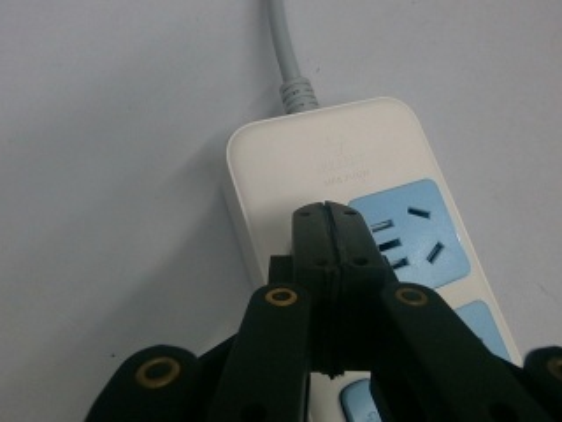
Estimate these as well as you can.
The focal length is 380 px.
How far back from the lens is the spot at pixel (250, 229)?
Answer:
Somewhere near 11.5 centimeters.
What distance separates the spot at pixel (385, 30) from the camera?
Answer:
The spot at pixel (385, 30) sits about 17.8 centimeters away.
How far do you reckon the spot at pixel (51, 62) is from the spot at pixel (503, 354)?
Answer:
18.4 centimeters
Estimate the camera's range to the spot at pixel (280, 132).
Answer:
The spot at pixel (280, 132) sits about 12.3 centimeters away.
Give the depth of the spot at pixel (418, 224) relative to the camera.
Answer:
Estimated at 12.4 centimeters.
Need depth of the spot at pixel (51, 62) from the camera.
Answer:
It's roughly 14.2 centimeters from the lens.
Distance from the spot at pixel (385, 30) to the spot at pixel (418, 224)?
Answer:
Just about 10.5 centimeters.
